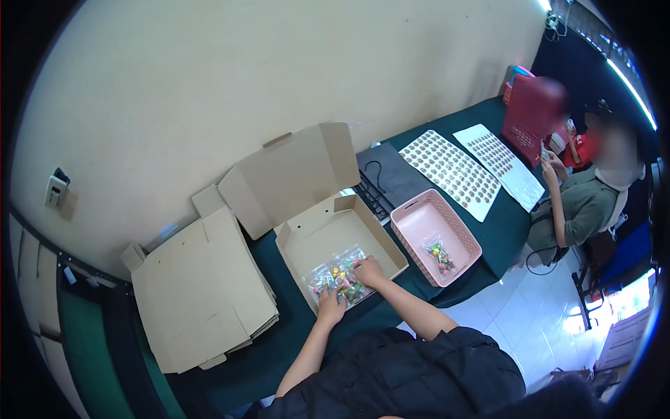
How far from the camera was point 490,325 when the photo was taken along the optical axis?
1.141 metres

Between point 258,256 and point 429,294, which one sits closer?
point 429,294

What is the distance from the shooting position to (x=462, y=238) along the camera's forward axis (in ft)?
2.364

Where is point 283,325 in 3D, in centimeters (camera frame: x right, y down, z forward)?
(-18.1, 36.8, 61.3)

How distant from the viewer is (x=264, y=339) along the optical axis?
0.545 m

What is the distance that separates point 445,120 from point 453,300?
3.200ft

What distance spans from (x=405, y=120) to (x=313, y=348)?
102.5cm

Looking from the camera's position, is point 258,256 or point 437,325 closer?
point 437,325

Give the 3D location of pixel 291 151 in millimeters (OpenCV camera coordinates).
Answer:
(-161, -212, 703)

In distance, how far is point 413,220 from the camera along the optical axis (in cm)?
79.2

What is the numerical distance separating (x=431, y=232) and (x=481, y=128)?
89.0 cm

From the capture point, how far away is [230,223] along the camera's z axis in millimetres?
576

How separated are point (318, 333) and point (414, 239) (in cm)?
47.5

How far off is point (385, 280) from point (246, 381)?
0.550 m

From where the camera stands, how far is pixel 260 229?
2.433 feet

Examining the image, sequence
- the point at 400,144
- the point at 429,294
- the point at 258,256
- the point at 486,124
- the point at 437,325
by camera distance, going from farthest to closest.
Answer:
the point at 486,124, the point at 400,144, the point at 258,256, the point at 429,294, the point at 437,325

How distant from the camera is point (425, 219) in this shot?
2.584 feet

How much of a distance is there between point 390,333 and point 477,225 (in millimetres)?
537

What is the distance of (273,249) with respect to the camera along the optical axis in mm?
757

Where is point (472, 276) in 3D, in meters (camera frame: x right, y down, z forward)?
(0.522, 0.248, 0.691)

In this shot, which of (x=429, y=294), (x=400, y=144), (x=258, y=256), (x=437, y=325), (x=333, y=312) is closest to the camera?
(x=437, y=325)

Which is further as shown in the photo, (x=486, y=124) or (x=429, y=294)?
(x=486, y=124)

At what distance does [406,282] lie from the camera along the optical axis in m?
0.696
